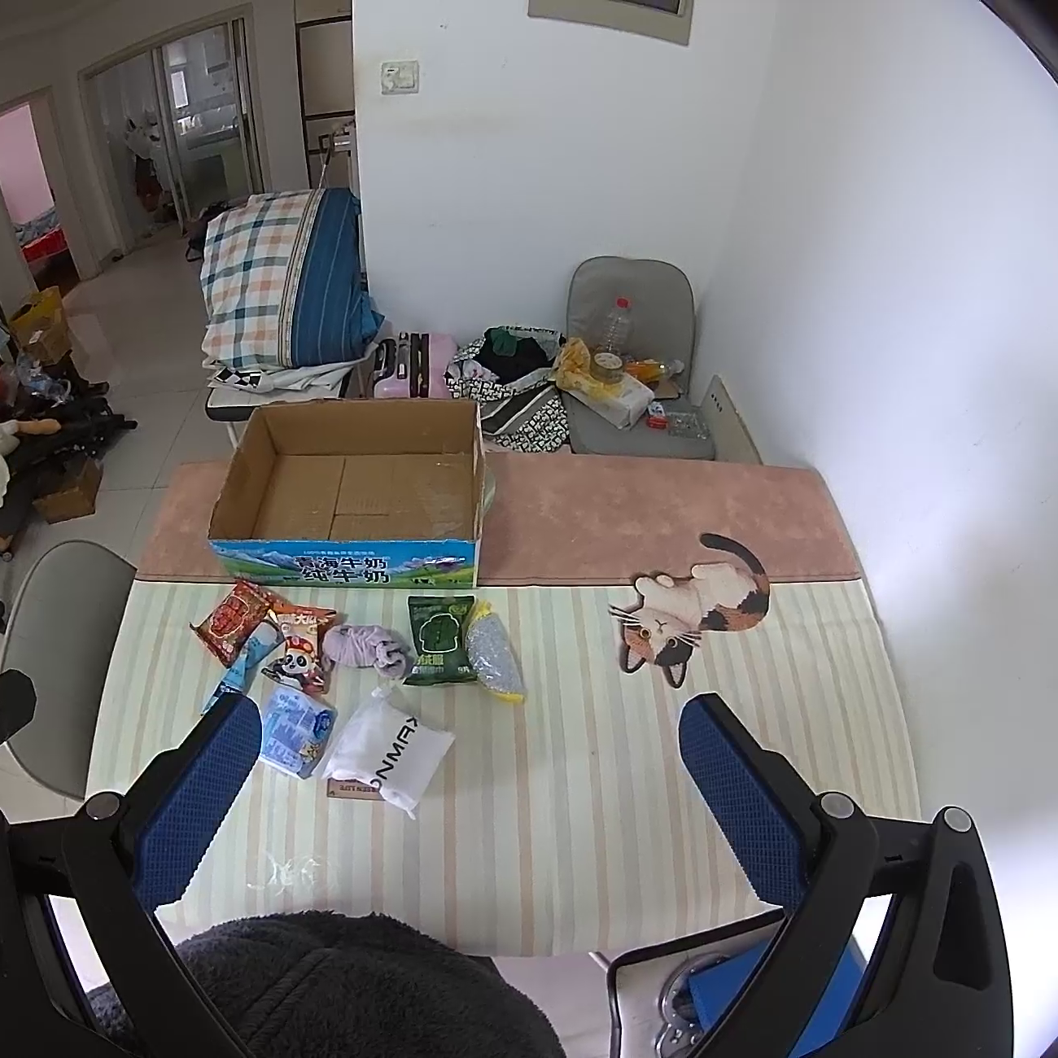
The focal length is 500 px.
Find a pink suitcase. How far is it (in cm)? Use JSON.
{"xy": [413, 365], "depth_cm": 127.4}
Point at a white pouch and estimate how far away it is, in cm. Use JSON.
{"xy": [385, 747], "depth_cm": 48.1}
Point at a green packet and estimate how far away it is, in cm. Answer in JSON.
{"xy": [439, 618], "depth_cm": 59.3}
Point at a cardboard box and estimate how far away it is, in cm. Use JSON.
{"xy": [353, 494], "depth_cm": 72.6}
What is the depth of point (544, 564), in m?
0.68
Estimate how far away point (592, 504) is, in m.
0.74
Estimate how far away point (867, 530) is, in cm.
67.8
